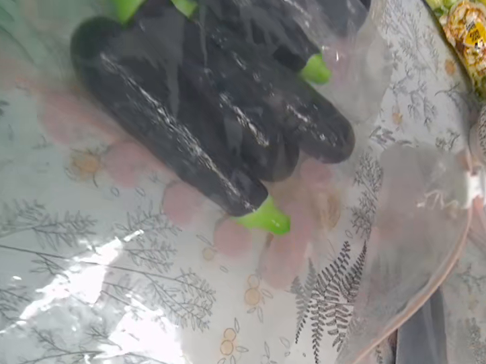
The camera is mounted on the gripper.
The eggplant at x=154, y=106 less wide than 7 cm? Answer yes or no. yes
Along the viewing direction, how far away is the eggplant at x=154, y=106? 24.9 cm
